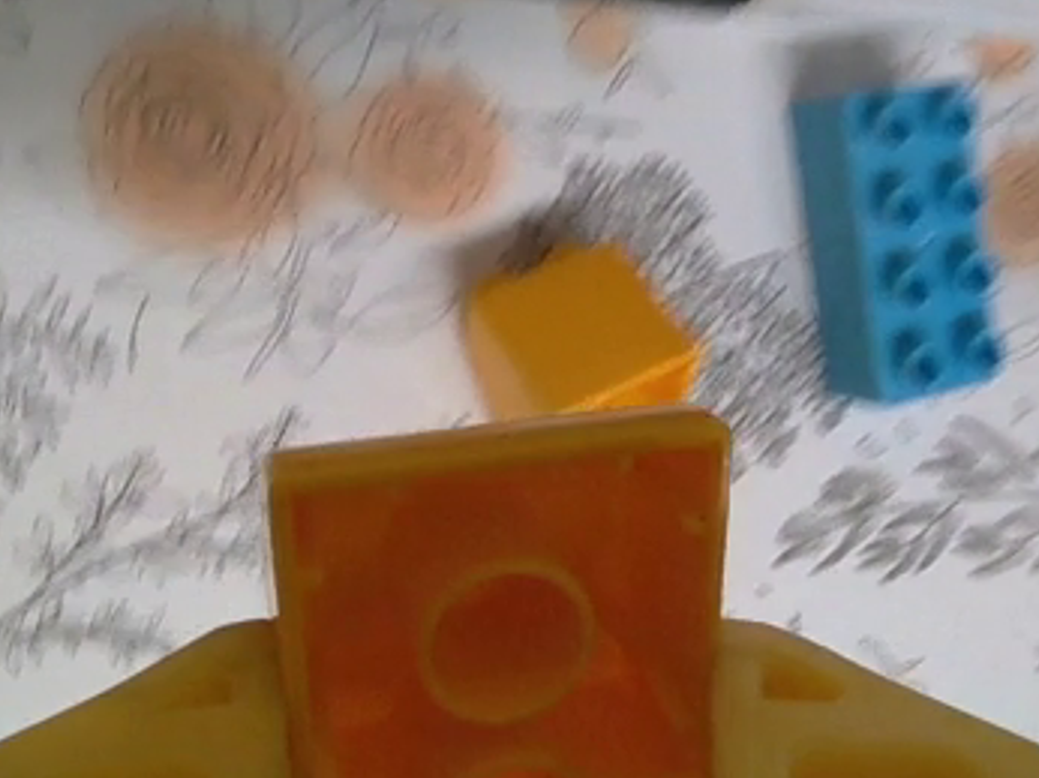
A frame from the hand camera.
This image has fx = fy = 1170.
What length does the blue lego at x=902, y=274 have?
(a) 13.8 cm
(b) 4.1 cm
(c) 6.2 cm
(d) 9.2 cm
c

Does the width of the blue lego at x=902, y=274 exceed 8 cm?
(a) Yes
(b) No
b

